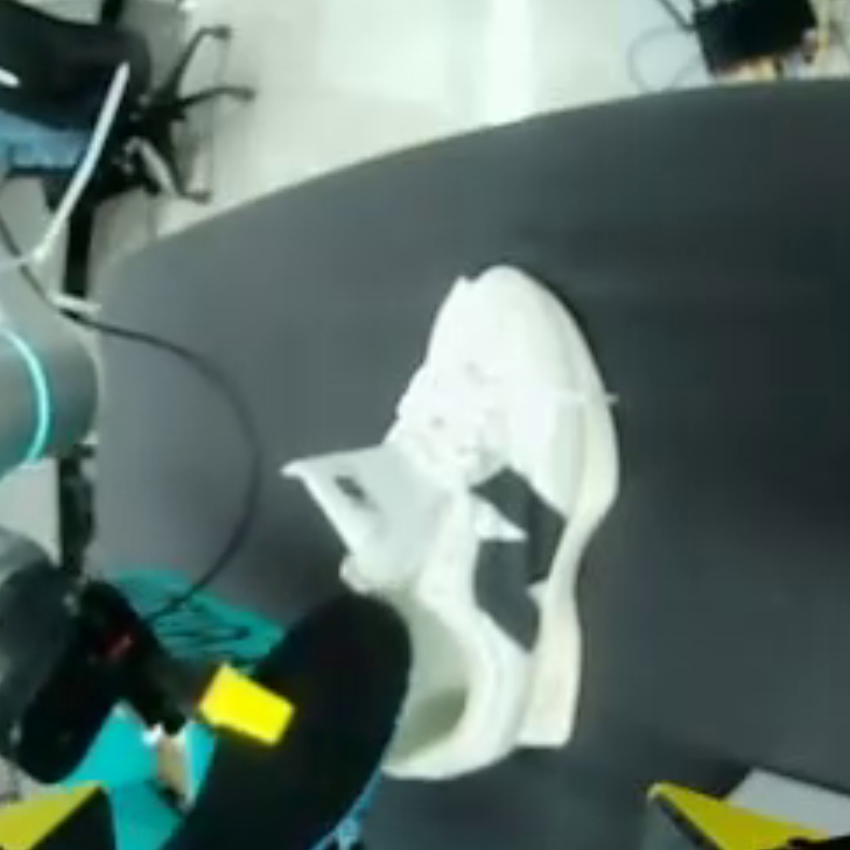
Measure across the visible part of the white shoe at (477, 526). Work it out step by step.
True span ≈ 23.8 cm
Edges: (423, 362), (549, 744)
Span in pixels = √((549 − 423)² + (744 − 362)²) = 402 px
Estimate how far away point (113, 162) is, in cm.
218.6
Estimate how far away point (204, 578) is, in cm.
75.9
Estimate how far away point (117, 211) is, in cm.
277.2
